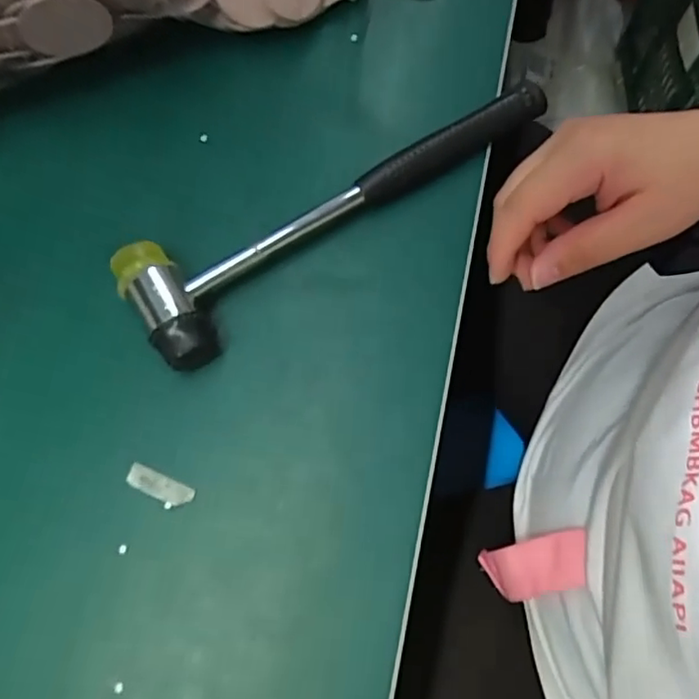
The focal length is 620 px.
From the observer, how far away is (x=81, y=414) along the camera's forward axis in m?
0.346

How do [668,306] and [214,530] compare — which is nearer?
[214,530]

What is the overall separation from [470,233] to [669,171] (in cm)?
11.9

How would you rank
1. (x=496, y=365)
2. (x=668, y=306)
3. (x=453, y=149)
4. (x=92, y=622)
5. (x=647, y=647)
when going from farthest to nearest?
(x=496, y=365) > (x=668, y=306) > (x=453, y=149) > (x=92, y=622) > (x=647, y=647)

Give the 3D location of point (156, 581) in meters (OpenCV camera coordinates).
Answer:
(-0.090, 0.110, 0.319)

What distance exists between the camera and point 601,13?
1004mm

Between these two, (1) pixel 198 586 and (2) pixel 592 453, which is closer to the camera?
(1) pixel 198 586

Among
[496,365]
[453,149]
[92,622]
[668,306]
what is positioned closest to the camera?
[92,622]

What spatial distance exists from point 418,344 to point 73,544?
196 millimetres

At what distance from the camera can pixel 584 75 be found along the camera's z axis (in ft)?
3.337

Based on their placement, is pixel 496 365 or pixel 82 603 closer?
pixel 82 603

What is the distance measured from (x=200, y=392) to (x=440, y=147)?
19.2 cm

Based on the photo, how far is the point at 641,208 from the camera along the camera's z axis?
27.6cm

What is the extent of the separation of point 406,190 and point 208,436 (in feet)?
0.570

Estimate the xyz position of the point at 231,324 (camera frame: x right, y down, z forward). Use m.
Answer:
(-0.063, -0.015, 0.348)

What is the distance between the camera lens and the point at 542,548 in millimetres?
378

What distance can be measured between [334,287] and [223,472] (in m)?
0.112

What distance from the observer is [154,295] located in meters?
0.321

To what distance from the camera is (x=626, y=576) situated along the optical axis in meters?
0.298

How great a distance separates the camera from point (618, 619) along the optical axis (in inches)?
11.94

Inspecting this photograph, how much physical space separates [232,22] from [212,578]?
31.3 cm

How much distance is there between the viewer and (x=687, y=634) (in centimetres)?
22.9

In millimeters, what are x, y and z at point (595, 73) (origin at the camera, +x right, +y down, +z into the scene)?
(440, -494, 1024)
